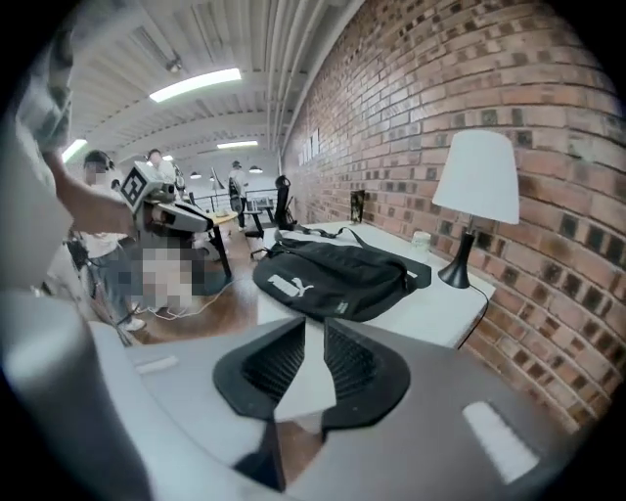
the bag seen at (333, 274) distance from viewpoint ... 315 millimetres
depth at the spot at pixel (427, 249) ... 406 millimetres
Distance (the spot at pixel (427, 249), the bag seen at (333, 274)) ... 336 millimetres
